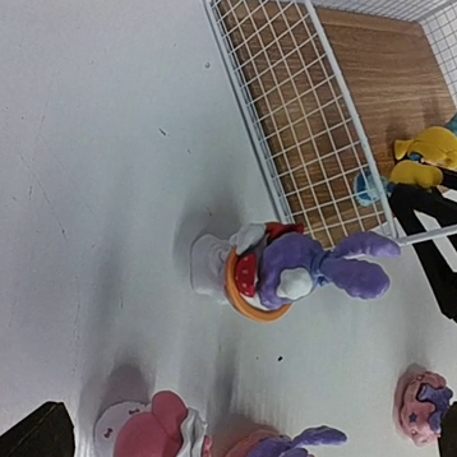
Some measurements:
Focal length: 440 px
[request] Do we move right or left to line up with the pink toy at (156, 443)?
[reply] Left
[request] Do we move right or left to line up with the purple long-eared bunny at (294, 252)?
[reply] Right
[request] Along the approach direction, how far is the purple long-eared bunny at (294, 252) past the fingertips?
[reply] 10.5 centimeters
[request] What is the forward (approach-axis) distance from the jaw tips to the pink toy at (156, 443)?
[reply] 4.0 centimeters
